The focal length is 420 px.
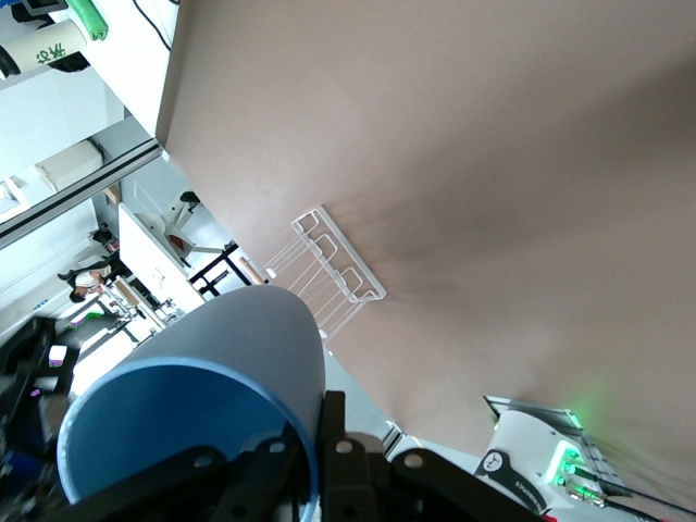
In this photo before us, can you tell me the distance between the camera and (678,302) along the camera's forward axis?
1.494 ft

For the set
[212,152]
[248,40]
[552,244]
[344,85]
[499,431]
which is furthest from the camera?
[212,152]

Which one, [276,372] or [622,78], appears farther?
[622,78]

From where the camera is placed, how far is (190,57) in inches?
30.60

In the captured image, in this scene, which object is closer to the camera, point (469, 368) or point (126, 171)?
point (469, 368)

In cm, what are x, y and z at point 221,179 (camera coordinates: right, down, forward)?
(-32.4, -20.7, 105.1)

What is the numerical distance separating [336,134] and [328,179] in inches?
4.26

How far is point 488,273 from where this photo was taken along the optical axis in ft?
2.05

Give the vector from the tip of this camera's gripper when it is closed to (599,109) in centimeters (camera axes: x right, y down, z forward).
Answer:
(23.9, -20.1, 21.9)

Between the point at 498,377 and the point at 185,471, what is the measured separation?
0.78 m

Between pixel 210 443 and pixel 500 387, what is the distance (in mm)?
747

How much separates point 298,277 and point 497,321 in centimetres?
57.5

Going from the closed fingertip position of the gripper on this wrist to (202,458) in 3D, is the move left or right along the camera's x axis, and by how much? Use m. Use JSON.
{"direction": "left", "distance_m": 0.028}

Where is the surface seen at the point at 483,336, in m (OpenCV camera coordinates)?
(0.234, 0.130, 0.740)

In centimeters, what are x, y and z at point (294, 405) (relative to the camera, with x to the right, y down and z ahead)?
(-1.6, 4.0, 11.8)

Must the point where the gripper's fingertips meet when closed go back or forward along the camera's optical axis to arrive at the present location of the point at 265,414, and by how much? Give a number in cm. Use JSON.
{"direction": "forward", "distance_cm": 3.0}

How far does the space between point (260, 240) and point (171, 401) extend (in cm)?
98.9

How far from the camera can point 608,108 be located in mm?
377

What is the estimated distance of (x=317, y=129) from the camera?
67.3 cm

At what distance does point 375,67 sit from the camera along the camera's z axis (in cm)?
52.0

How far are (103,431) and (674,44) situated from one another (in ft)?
1.43

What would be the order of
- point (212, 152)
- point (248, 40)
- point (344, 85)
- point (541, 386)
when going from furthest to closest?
point (212, 152) → point (541, 386) → point (248, 40) → point (344, 85)

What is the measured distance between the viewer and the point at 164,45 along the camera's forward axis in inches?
31.97

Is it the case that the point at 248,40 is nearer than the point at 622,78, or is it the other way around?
the point at 622,78

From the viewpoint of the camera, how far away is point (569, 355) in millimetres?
624

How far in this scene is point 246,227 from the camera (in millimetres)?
1146

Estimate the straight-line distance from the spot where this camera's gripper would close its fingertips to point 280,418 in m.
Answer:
0.04
